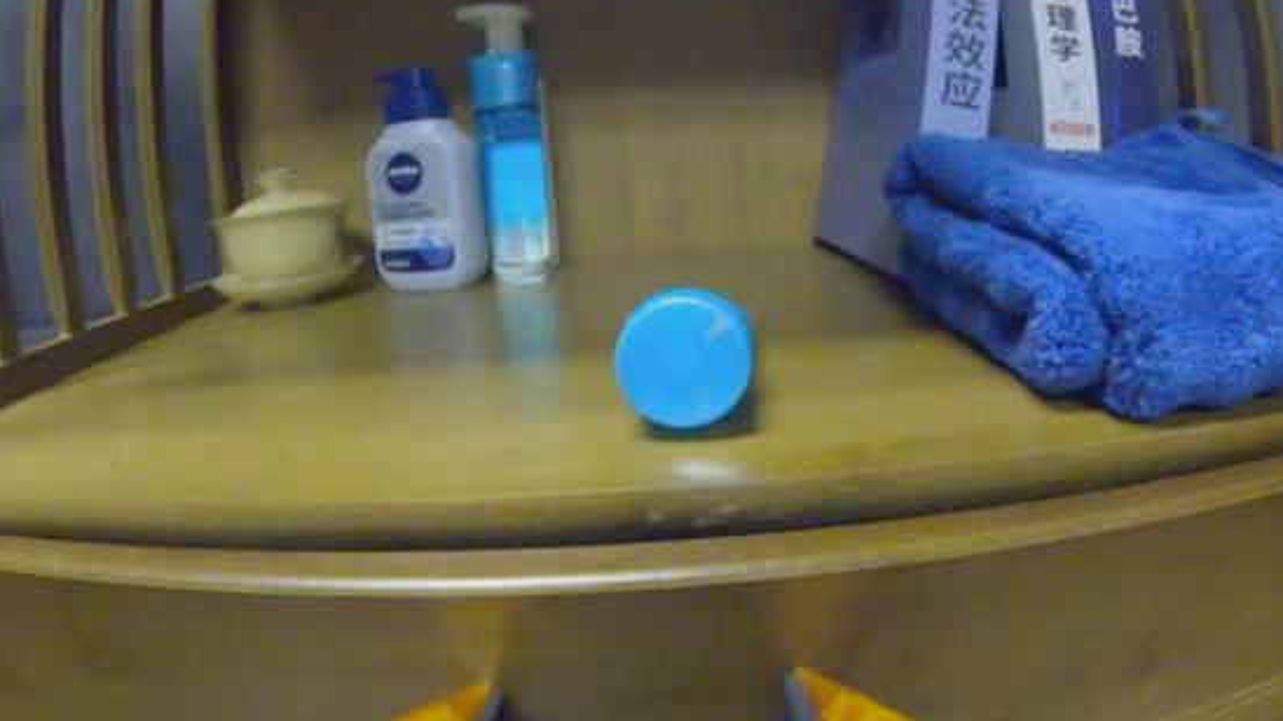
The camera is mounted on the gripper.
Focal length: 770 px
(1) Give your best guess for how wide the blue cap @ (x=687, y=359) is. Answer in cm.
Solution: Around 3.1 cm.
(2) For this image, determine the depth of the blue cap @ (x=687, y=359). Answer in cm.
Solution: Around 17.0 cm.
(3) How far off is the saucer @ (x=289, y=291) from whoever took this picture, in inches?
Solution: Around 15.0 in.
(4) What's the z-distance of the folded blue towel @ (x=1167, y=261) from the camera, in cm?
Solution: Around 14.7 cm.
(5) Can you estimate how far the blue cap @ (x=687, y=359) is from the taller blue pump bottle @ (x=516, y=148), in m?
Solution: Around 0.273 m.
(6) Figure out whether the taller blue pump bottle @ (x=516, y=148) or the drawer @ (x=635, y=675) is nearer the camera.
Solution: The drawer.
